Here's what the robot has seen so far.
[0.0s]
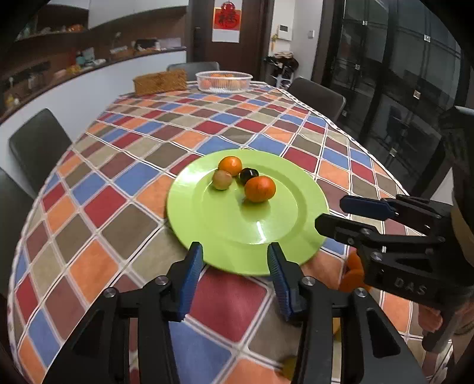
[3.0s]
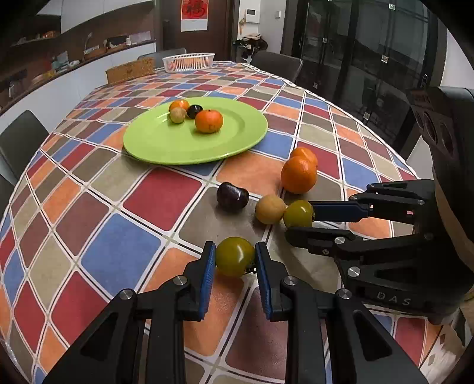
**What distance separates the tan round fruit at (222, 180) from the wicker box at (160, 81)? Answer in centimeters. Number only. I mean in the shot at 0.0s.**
72.9

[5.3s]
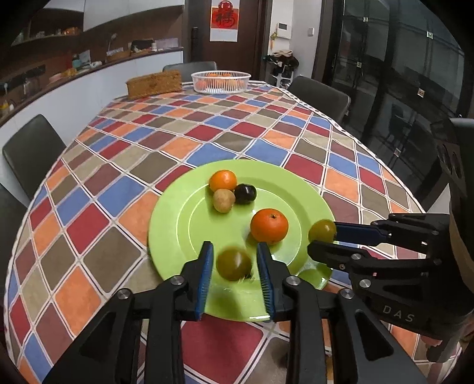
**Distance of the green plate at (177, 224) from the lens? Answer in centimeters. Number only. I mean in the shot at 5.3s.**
19.7

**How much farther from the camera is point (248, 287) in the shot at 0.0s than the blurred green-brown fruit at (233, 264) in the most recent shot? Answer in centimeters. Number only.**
6.3

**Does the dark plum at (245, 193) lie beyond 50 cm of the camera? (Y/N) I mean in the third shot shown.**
N.

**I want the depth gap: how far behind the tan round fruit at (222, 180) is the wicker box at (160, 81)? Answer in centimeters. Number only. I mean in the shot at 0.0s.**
40.0

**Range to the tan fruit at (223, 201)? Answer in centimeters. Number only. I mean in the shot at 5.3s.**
20.5

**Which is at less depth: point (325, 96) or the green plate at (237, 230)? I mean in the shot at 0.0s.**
green plate at (237, 230)

